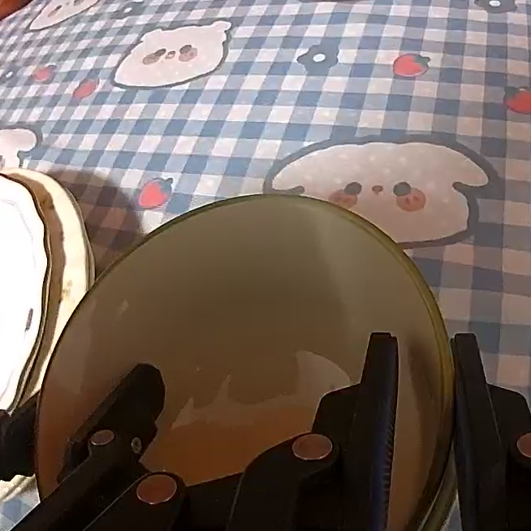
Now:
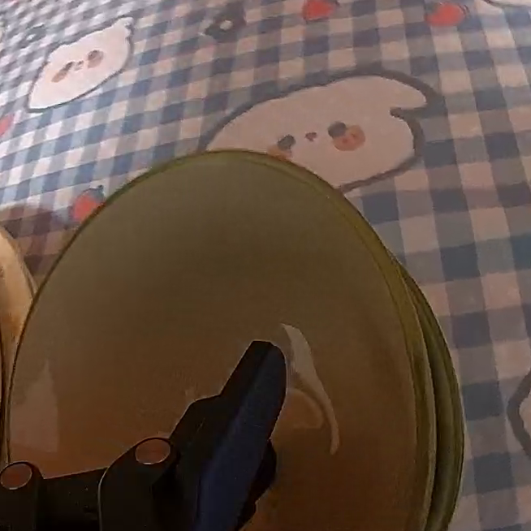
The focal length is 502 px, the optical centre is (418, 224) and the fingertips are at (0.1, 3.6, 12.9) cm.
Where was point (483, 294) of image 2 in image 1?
[497, 369]
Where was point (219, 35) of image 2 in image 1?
[311, 66]
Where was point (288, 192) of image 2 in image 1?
[366, 247]
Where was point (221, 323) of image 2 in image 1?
[275, 348]
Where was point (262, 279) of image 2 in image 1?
[322, 323]
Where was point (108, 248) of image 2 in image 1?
[185, 250]
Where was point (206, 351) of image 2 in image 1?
[252, 359]
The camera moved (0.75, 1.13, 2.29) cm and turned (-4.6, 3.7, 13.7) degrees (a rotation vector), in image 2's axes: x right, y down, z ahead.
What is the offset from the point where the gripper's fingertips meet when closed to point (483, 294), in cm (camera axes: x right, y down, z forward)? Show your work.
Match in image 1: (497, 369)
Lens distortion: too large to triangulate
Depth by eye ≈ 20.1 cm
Right of the camera = (x - centre x) × depth / focal length = (483 - 418) × 20.1 / 502 = 2.6 cm
Down from the camera = (y - centre y) × depth / focal length = (294 - 224) × 20.1 / 502 = 2.8 cm
Offset = (right, down, depth) - fingertips = (2.6, 2.8, 20.1) - (0.1, 3.6, 12.9) = (2.5, -0.8, 7.2) cm
Would the fingertips close on that exact spot? no
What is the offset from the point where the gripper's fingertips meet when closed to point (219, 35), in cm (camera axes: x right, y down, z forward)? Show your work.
Match in image 1: (311, 66)
Lens distortion: too large to triangulate
Depth by eye ≈ 28.8 cm
Right of the camera ≈ -12.8 cm
Down from the camera ≈ -12.2 cm
Offset = (right, down, depth) - fingertips = (-12.8, -12.2, 28.8) - (0.1, 3.6, 12.9) = (-12.9, -15.8, 15.9) cm
Would the fingertips close on that exact spot? no
